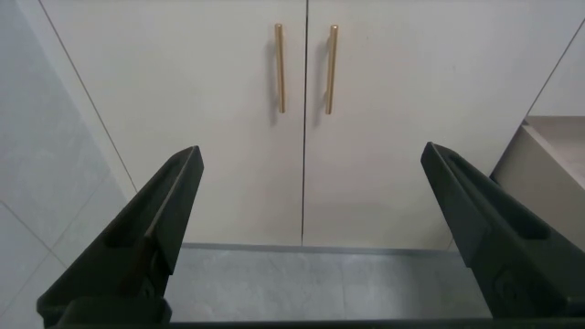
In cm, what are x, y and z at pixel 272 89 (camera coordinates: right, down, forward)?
(-2.8, -11.8, 44.4)

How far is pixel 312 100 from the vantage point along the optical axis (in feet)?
1.498

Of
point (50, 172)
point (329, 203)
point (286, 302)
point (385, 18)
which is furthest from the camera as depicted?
point (286, 302)

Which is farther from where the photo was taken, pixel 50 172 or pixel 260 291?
pixel 260 291

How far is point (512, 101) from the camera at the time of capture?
44.9 centimetres

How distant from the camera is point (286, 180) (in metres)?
0.579

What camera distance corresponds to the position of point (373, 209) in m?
0.633

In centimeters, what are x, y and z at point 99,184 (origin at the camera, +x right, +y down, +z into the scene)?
(-35.6, 3.0, 54.6)

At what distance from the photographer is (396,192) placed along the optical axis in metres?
0.594

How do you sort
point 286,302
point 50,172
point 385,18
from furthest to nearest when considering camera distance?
1. point 286,302
2. point 50,172
3. point 385,18

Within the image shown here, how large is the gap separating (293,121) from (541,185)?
39.7cm

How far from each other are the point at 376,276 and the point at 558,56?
59.8cm

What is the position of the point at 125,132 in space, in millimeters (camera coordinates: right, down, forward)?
(-286, -61, 511)

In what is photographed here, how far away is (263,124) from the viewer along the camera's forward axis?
1.605ft

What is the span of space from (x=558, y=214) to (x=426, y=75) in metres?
0.275

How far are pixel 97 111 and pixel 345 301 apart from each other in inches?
26.38

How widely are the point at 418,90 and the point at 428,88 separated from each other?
0.014m

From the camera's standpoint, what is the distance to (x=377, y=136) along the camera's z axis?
49.9 centimetres

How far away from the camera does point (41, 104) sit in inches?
16.53

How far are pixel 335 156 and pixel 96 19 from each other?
0.405 m

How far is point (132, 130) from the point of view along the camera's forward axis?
0.506 metres

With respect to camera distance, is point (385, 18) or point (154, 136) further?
point (154, 136)

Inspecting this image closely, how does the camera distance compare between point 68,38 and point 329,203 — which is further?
point 329,203
